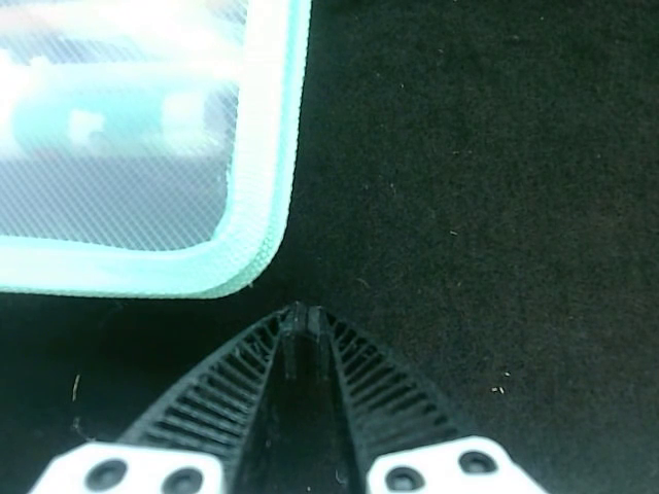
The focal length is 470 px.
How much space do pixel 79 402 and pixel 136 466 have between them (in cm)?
9.9

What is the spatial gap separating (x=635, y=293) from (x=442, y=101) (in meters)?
0.084

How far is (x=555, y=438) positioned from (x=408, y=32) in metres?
0.138

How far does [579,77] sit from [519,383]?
100 millimetres

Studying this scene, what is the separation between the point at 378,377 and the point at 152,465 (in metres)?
0.048

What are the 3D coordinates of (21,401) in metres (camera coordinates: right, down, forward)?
(-0.104, 0.055, 0.159)

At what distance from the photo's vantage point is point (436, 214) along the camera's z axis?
152 millimetres

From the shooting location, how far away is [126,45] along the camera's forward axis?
0.154m

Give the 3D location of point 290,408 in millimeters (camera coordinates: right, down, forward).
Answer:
(-11, 50, 139)

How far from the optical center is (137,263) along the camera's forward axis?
124 mm

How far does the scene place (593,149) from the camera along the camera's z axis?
0.148 m

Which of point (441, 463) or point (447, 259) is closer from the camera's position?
point (441, 463)

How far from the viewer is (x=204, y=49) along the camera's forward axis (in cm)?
14.8

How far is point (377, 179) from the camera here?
15.6 cm

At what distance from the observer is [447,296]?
0.147 meters

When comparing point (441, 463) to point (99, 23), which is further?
point (99, 23)

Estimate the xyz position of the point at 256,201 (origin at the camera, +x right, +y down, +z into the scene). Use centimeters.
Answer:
(-1.7, -1.0, 11.6)

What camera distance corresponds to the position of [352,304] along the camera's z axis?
0.150 meters

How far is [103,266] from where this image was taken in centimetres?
12.4

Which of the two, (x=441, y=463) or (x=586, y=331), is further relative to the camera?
(x=586, y=331)
